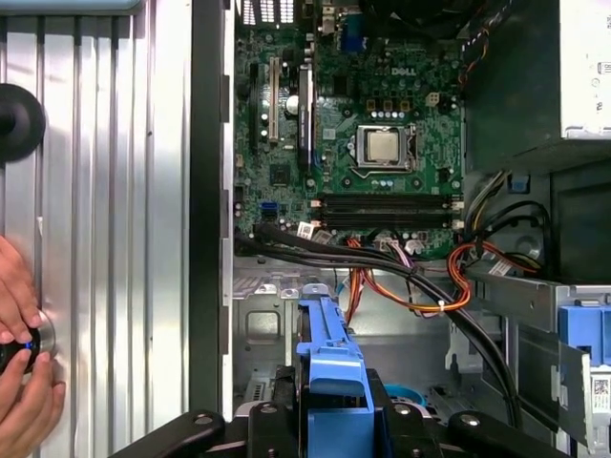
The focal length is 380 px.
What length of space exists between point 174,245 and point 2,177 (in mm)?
199

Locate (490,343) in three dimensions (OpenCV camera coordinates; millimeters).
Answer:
(148, 88, 300)

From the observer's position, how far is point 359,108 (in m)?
0.40

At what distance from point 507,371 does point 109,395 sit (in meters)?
0.40

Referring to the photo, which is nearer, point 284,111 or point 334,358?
point 334,358

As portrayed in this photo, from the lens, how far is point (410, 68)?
40.4 cm

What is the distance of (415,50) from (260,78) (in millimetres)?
171

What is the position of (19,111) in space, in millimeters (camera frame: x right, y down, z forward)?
(-303, -130, 395)

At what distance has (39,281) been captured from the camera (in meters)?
0.41

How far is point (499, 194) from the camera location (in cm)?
41.5

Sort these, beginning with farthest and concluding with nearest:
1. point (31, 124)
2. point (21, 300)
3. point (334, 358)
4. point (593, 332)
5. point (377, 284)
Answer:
1. point (31, 124)
2. point (21, 300)
3. point (377, 284)
4. point (593, 332)
5. point (334, 358)

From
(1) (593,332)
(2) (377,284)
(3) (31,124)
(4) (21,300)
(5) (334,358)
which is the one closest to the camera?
(5) (334,358)

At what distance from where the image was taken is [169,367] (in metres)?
0.41

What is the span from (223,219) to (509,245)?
0.33 meters

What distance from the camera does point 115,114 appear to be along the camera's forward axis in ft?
1.34

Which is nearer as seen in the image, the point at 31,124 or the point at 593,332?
the point at 593,332

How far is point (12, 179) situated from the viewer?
0.40 metres

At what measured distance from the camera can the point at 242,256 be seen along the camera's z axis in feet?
1.30

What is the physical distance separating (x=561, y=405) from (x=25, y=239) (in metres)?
0.51

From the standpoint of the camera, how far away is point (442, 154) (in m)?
0.41

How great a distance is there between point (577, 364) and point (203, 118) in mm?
283

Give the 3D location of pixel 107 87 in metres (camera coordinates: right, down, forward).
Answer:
(-0.217, -0.161, 0.409)
